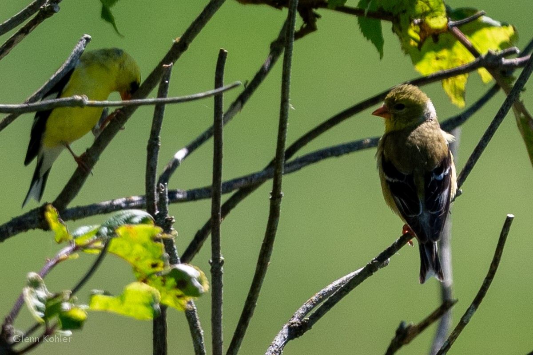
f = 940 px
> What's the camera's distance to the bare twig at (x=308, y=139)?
around 49cm
